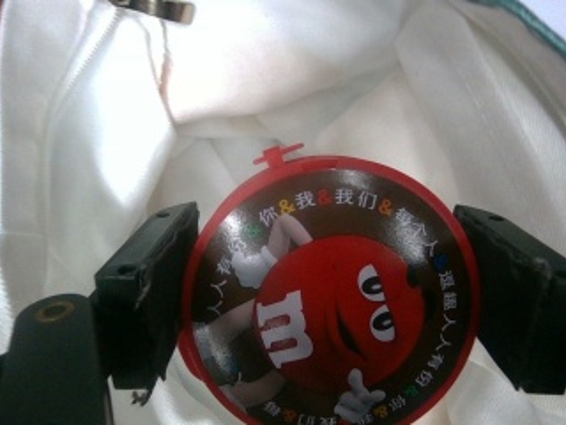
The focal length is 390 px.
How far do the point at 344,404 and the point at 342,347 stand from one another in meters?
0.01

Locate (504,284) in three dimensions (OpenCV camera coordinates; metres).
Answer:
(0.045, 0.015, 0.077)

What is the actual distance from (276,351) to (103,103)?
0.13 meters

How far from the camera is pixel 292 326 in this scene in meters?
0.08

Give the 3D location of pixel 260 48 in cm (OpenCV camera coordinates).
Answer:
(-0.9, -6.9, 16.1)

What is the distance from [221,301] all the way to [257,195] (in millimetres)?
24

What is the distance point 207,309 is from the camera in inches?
3.25

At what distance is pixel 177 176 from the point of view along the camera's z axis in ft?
0.80

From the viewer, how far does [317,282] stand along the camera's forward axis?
0.08 metres

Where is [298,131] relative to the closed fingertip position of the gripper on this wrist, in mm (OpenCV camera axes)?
(0, -53, 110)

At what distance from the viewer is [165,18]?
0.16 metres

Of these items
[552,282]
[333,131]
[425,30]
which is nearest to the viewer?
[552,282]

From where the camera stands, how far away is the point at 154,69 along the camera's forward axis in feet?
0.53

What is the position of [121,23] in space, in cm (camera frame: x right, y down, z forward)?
(-6.8, -7.9, 16.0)

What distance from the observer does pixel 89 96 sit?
162 mm

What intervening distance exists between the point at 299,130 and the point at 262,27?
0.07m

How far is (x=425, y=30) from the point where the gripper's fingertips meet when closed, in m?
0.09

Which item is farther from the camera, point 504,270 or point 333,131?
point 333,131

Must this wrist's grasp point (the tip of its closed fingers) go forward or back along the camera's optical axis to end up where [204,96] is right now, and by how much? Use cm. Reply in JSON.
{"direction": "forward", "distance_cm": 5.4}

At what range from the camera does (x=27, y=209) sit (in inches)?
5.46

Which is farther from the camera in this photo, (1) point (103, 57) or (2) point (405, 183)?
(1) point (103, 57)

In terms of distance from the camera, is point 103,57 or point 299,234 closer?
point 299,234

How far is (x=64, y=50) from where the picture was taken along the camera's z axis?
150 mm

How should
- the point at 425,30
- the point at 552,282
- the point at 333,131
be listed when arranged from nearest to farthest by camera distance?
the point at 552,282 → the point at 425,30 → the point at 333,131

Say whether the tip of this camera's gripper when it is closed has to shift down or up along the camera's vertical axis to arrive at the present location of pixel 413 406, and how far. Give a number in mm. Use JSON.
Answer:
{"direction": "down", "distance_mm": 36}

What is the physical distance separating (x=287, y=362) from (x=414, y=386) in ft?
0.09

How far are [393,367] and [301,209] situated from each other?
40mm
